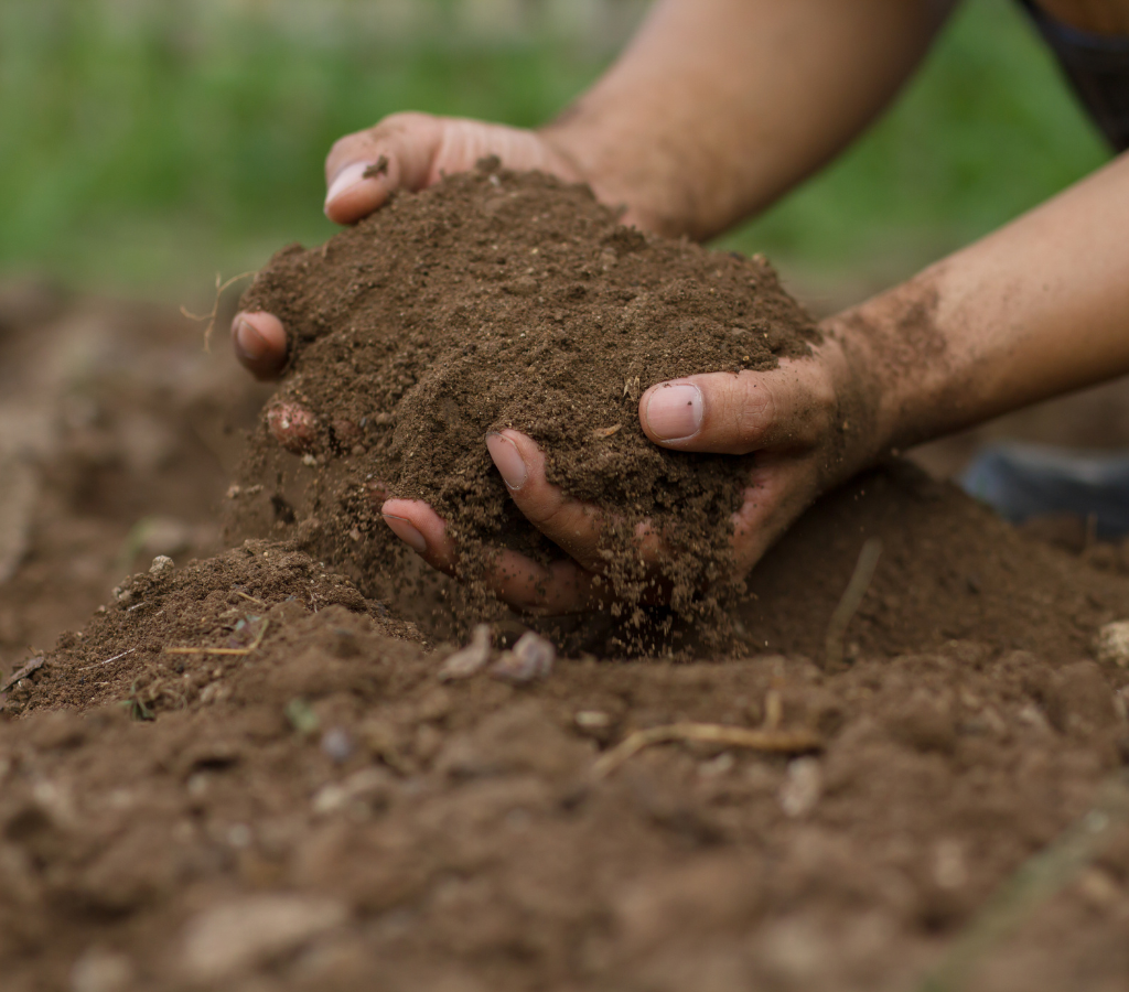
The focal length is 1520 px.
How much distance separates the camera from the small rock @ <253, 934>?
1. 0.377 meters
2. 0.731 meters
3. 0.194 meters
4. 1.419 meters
1.
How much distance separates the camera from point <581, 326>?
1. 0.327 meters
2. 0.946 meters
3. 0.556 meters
3.
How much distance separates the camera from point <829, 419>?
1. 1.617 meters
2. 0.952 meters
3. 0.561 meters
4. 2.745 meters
3.
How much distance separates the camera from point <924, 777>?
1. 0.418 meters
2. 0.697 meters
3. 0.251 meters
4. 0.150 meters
1.
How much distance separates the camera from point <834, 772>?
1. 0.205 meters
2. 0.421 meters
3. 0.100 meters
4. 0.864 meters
2.
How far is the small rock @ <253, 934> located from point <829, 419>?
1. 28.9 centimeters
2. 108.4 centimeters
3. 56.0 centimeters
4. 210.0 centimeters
1.
